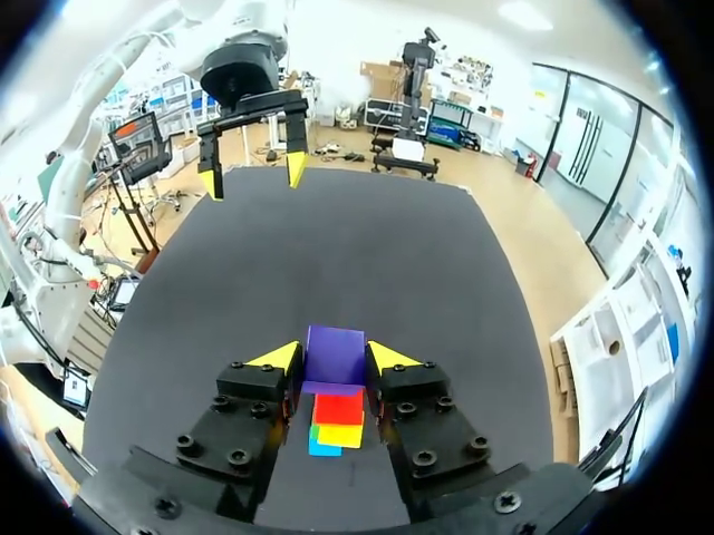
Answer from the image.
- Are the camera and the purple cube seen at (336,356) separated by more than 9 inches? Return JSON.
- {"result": false}
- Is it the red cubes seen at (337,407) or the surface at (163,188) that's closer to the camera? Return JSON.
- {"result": "red cubes seen at (337,407)"}
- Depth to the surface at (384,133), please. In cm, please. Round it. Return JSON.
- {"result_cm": 314}
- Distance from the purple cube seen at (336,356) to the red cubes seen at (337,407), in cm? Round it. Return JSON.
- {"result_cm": 7}
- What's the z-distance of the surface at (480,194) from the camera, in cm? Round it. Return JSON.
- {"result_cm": 219}
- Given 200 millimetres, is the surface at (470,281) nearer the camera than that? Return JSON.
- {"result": false}
